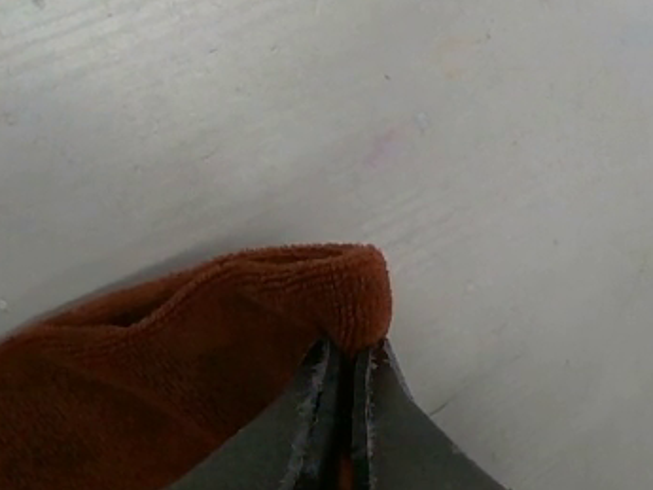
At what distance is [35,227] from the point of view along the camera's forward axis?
178 mm

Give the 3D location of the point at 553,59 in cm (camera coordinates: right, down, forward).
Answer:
(7.1, -5.8, 22.3)

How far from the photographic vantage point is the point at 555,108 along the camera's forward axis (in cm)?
22.7

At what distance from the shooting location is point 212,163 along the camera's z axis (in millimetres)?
190

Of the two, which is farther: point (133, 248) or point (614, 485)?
point (614, 485)

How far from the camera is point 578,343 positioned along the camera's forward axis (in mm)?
245

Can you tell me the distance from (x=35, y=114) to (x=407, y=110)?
96 millimetres

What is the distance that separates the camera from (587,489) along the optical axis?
0.844ft

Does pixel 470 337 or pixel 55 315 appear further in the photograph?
pixel 470 337

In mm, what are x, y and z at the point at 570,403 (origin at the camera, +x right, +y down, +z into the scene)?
(84, 55, 248)

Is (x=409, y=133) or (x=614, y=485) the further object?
(x=614, y=485)

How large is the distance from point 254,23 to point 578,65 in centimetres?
10.6

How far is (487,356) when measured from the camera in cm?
23.1

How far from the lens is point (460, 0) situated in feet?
0.684

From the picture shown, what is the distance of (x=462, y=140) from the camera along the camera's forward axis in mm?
216

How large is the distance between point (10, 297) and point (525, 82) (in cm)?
15.4

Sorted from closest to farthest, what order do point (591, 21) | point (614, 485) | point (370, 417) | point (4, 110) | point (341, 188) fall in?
point (370, 417) → point (4, 110) → point (341, 188) → point (591, 21) → point (614, 485)

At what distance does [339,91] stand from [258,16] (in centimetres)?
2.9

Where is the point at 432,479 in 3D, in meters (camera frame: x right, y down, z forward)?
(0.011, 0.025, 0.079)

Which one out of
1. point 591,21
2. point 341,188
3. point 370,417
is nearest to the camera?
point 370,417

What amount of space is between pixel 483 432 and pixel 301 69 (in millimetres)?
128

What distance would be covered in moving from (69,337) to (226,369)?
0.120 feet

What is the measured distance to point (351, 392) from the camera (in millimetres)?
115
